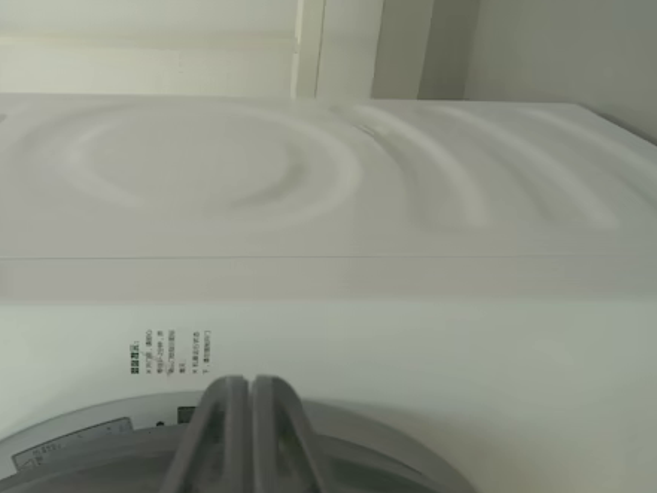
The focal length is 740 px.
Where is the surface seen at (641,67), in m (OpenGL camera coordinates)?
(0.312, 0.179, -0.820)

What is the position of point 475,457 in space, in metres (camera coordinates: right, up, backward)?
(0.096, -0.141, -0.490)

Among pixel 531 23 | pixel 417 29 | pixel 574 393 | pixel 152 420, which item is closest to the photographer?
pixel 152 420

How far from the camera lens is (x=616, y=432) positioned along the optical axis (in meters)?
0.505

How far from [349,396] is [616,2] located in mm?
619

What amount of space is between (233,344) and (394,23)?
1.065 metres

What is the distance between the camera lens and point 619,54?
0.861 m

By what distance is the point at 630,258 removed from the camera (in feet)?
1.676

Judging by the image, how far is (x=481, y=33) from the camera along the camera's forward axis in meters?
1.193

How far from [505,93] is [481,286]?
0.724 m

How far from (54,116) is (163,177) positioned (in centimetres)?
19.6

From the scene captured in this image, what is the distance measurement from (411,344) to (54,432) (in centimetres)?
22.1

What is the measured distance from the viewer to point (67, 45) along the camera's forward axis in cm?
130.4

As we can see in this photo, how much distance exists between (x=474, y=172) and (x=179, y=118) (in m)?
0.282

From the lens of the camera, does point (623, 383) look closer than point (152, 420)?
No

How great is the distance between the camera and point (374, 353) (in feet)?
1.438

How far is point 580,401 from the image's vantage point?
487mm

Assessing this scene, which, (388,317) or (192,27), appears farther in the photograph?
(192,27)

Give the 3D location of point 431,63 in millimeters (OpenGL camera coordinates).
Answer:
(152, 287, -1232)

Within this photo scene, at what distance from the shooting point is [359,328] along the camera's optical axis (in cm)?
42.9

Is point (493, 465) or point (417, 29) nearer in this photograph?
point (493, 465)

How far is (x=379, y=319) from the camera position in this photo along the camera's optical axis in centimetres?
42.9

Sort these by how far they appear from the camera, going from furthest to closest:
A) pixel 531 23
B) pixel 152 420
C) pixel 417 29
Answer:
1. pixel 417 29
2. pixel 531 23
3. pixel 152 420
